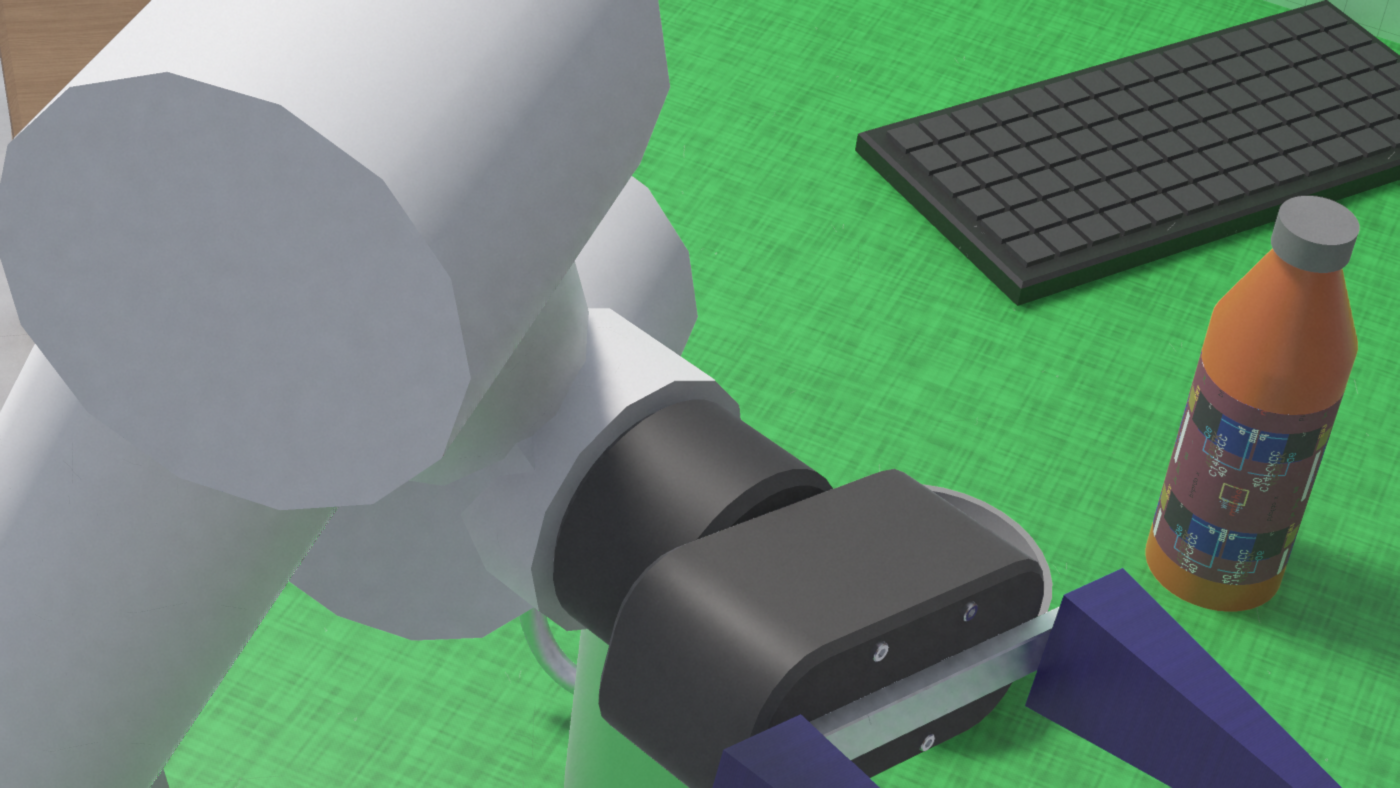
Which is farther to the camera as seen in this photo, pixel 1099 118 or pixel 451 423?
pixel 1099 118

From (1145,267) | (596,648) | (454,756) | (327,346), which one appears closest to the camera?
(327,346)

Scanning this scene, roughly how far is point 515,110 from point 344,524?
228 millimetres

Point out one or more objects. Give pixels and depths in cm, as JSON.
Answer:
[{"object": "bottle", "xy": [1259, 416], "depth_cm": 107.0}]

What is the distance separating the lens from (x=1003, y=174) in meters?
1.32

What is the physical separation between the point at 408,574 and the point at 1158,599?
0.48 m

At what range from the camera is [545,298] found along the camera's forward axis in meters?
0.56

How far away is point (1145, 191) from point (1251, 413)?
27.3 centimetres

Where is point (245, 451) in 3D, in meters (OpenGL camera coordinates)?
(-0.088, -0.011, -0.545)

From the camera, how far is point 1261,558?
111.8 centimetres

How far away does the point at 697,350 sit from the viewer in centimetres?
122.6

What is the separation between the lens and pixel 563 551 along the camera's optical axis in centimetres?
69.8

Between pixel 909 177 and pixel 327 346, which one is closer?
pixel 327 346

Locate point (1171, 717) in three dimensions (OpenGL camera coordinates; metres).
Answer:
(0.114, -0.078, -0.685)

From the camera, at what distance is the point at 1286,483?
1.09 metres

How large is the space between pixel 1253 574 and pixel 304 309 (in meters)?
0.68

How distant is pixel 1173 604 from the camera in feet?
3.72

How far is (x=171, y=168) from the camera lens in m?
0.51
